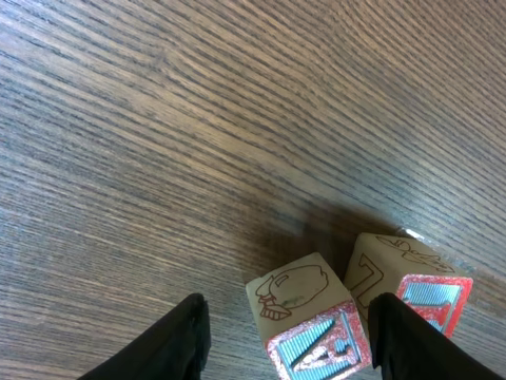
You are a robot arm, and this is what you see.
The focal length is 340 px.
> How far in front of the tool tip does the small wooden cube at <305, 310> sit along the gripper's pointing direction, ignoring sideways offset? Use m.
About 0.005 m.
> sideways offset the small wooden cube at <305, 310> vs gripper
Use m.
Right 0.004 m.
